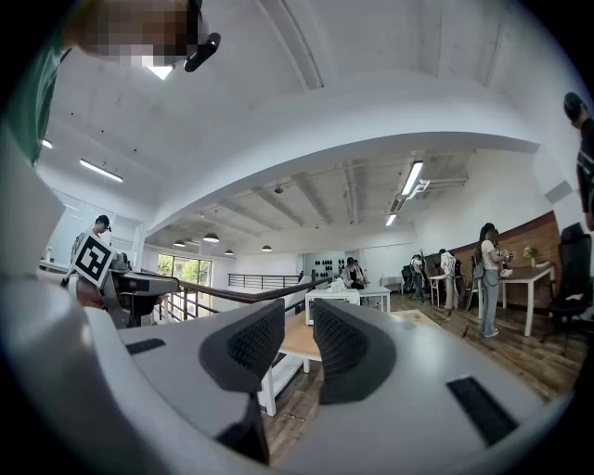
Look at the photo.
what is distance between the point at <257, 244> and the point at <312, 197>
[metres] 4.63
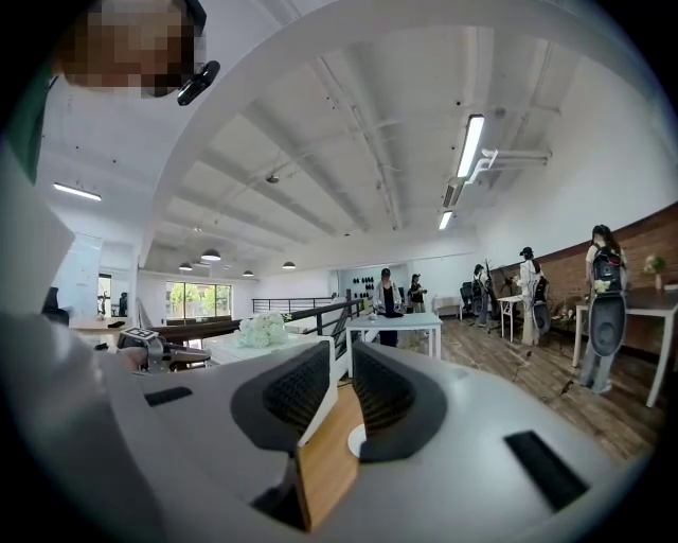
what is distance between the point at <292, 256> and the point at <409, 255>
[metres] 4.77
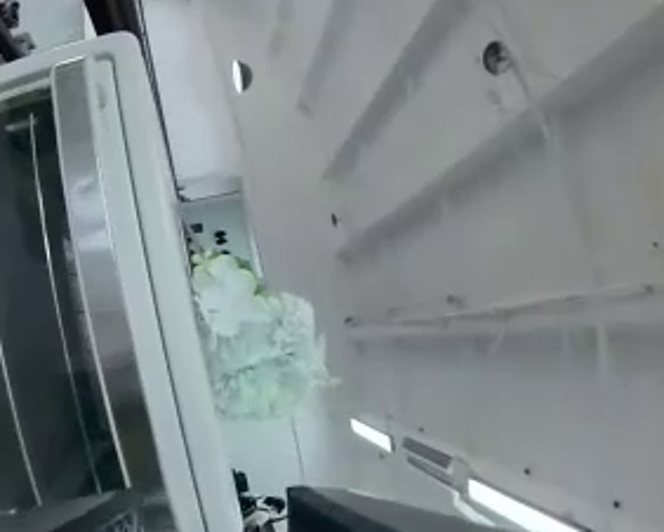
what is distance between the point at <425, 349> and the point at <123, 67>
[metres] 4.60
